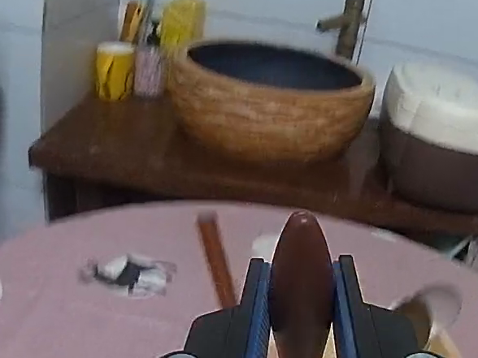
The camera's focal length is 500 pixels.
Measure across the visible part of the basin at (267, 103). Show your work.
True span ≈ 34.6 cm
Opposite edges: (168, 89), (366, 117)
Span in the image = √((366 − 168)² + (117 − 89)²) = 200 px
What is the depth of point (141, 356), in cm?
42.0
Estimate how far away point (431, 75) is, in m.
0.881
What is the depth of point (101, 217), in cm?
61.1
